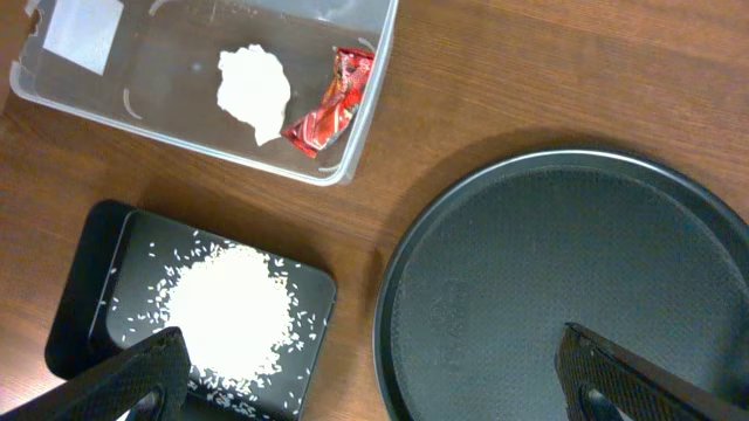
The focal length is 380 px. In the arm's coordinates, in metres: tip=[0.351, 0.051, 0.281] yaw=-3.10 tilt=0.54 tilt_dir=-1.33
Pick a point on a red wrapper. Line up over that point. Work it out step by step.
Red wrapper: pixel (321, 126)
Spot straight below the gripper: (408, 266)
Gap right in the image ~ -0.084 m
Gap up in the image ~ 0.137 m
Image right, in the arm's axes = (cos(yaw), sin(yaw)) = (cos(-3.10), sin(-3.10)) = (-0.999, -0.042)
Image up, in the arm's axes = (-sin(yaw), cos(yaw)) = (0.042, -0.999)
Move = gap right * image right + gap up * image up = -0.084 * (-0.999, -0.042) + 0.137 * (0.042, -0.999) = (0.090, -0.133) m
Target = tip + move = (0.351, 0.051) + (0.090, -0.133) = (0.441, -0.082) m
Length of the move = sqrt(0.090**2 + (-0.133)**2) = 0.161 m
Lined up before the move (within 0.02 m)? 0.161 >= 0.02, so no
